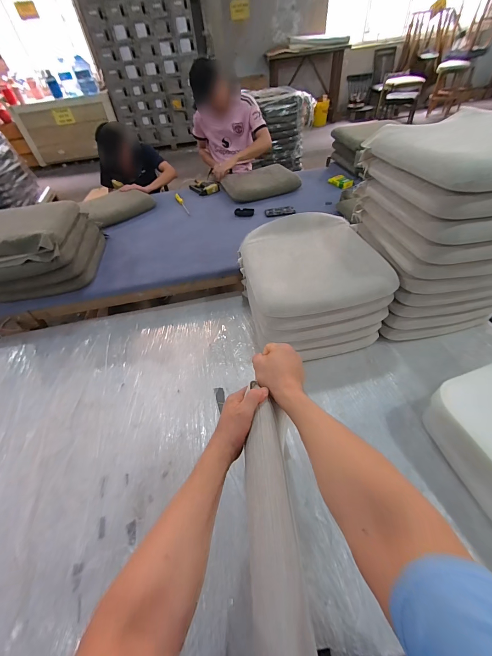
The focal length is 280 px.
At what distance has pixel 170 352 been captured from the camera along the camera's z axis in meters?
1.127

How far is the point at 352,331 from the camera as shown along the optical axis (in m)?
0.957

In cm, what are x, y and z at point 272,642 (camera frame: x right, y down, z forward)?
(2.7, 32.4, 28.5)

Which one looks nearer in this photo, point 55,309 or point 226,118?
point 55,309

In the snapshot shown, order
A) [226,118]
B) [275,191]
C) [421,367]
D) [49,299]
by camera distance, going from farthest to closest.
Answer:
[226,118] → [275,191] → [49,299] → [421,367]

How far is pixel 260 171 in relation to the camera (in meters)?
1.832

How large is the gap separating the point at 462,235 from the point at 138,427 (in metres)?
1.073

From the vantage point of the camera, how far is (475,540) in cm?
65.5

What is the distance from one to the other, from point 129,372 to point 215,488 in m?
0.795

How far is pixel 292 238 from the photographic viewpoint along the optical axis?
3.390 ft

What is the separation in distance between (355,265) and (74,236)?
1.142m

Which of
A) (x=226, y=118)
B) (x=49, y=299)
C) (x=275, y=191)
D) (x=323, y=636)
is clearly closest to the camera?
(x=323, y=636)

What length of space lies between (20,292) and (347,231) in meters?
1.347

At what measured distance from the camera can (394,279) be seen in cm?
82.1

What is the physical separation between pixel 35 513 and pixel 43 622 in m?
0.238

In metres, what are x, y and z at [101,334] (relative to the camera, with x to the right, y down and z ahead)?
(-0.632, 0.027, 1.215)

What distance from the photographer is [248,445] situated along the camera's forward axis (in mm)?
439

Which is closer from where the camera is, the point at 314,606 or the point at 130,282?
the point at 314,606

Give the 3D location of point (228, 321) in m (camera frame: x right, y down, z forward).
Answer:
(-0.075, -0.029, 1.206)

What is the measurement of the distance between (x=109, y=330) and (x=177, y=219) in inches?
30.48

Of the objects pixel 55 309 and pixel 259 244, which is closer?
pixel 259 244

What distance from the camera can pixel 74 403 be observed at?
0.997 meters

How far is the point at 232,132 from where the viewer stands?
6.329ft
